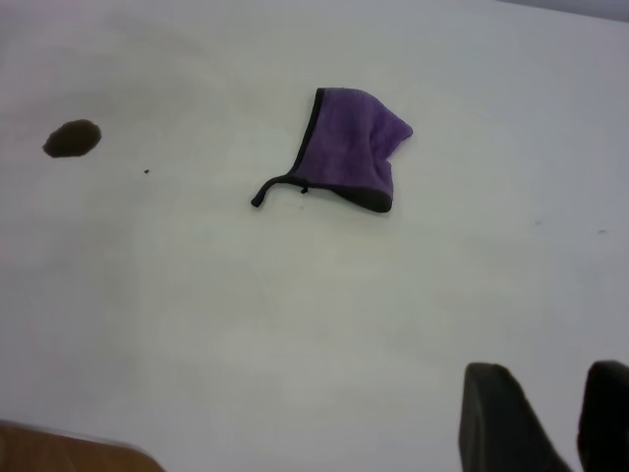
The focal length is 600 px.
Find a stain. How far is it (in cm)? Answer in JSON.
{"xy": [77, 137], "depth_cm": 58.3}
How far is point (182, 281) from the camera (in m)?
0.514
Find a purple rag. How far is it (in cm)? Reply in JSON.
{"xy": [352, 135], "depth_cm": 57.6}
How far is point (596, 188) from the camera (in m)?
0.583
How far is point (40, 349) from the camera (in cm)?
47.9
